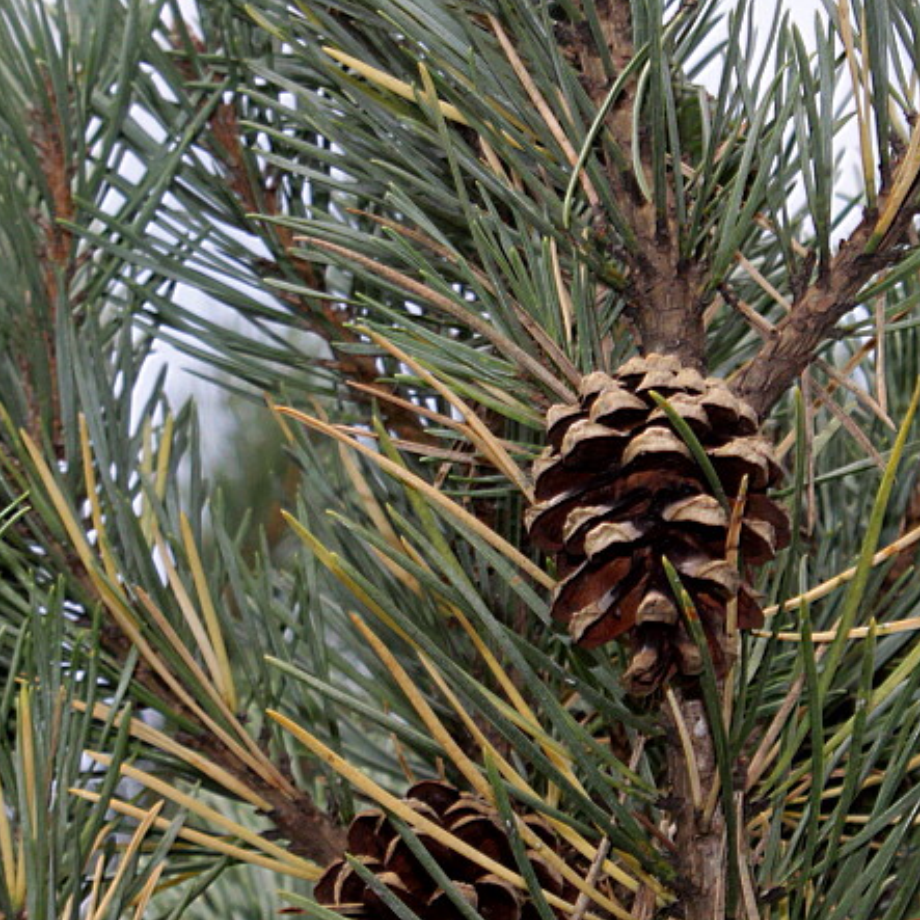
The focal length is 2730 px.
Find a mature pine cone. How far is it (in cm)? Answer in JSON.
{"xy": [655, 513], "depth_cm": 41.6}
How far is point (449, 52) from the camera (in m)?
0.457
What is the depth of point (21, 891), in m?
0.454
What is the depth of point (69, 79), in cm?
54.3
